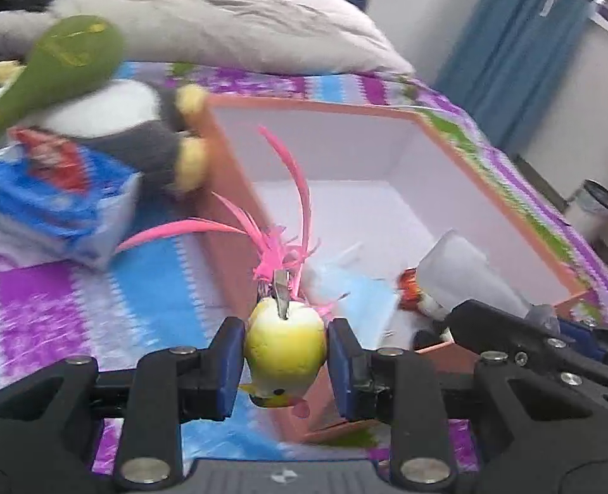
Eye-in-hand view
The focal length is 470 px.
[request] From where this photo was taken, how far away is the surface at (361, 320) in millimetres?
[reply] I'd say 446 mm.
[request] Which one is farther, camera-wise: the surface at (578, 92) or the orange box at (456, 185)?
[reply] I'd go with the surface at (578, 92).
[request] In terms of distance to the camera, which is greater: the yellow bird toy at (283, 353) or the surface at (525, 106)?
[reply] I'd go with the surface at (525, 106).
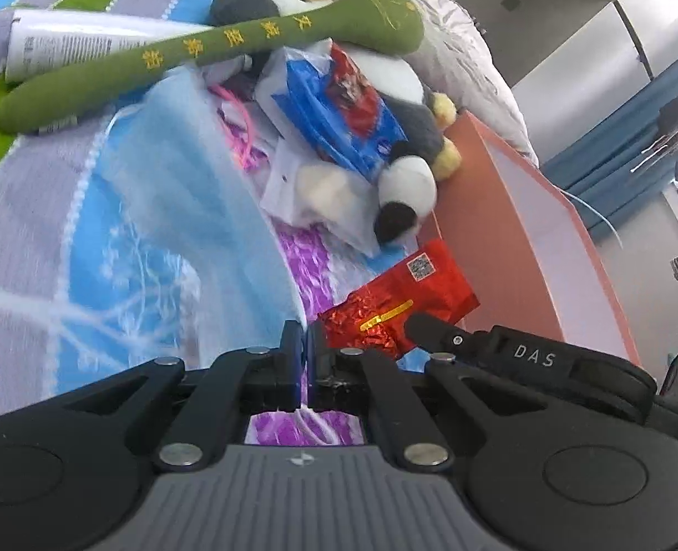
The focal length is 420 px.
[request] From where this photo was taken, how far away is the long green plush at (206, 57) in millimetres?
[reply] I'd say 278 mm.
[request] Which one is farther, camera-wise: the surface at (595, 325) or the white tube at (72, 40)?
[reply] I'd go with the surface at (595, 325).
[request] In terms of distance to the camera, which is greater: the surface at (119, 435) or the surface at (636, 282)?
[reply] I'd go with the surface at (636, 282).
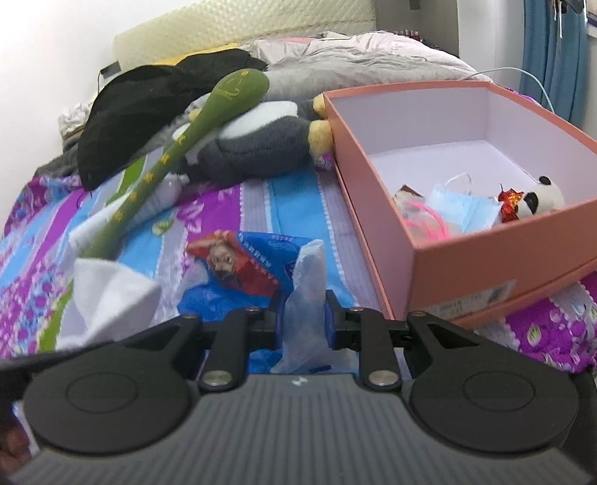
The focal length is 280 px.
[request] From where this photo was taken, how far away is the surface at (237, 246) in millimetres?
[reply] I'd say 161 mm.
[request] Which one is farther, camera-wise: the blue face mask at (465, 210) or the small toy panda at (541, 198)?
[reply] I'd go with the blue face mask.
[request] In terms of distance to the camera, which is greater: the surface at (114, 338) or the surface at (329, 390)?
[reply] I'd go with the surface at (114, 338).
